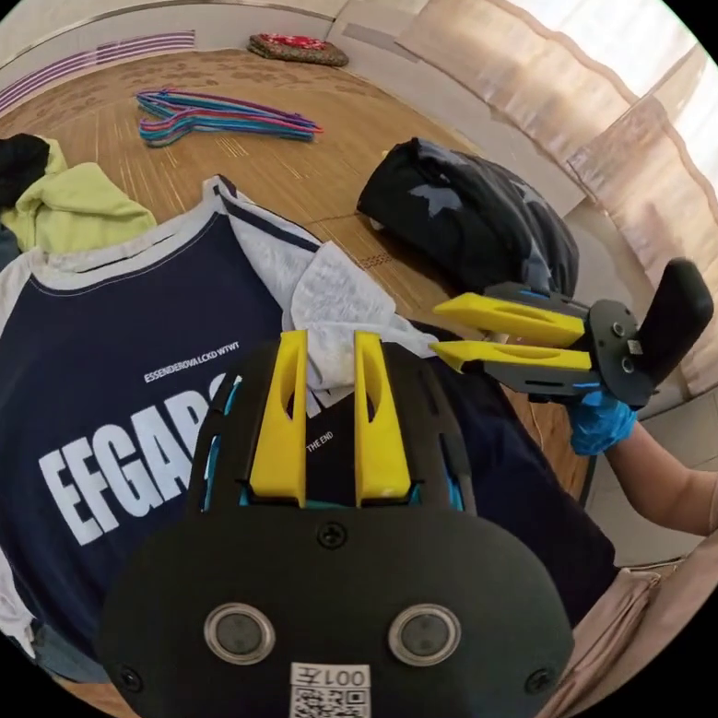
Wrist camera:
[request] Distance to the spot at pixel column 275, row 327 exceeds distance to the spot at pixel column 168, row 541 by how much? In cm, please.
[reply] 19.1
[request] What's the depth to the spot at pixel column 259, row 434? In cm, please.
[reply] 7.5
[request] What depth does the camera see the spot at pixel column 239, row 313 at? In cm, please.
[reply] 22.1
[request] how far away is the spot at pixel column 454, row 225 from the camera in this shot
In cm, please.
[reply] 29.9
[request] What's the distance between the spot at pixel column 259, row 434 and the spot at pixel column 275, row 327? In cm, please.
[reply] 17.4
